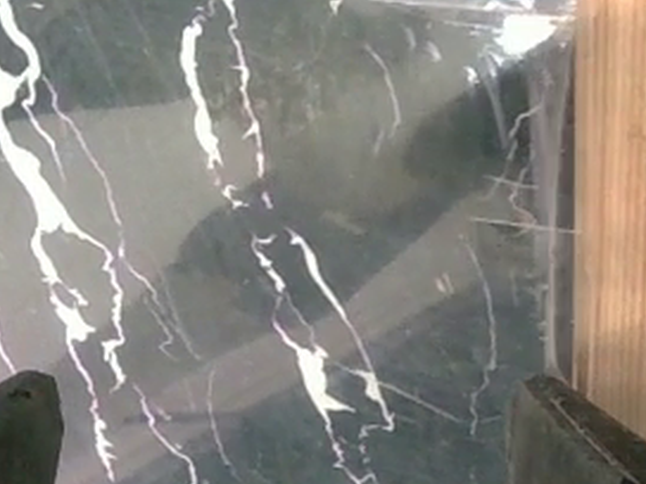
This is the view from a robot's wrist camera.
From the lens, point x=198, y=112 is about 18.5 centimetres away.
Looking through the camera, point x=366, y=238 is about 17.9 centimetres away.
The 3D distance between point x=602, y=193 and point x=98, y=470 comes to 16.7 centimetres.
Between point x=602, y=193 and point x=98, y=470, the one closer to the camera is point x=602, y=193.
The distance from the camera to point x=162, y=482 is 24.8 centimetres.
Relative to the camera, point x=122, y=67 sits at a depth of 19.0 centimetres.
The distance between the lens and point x=217, y=224 is 19.6 centimetres.
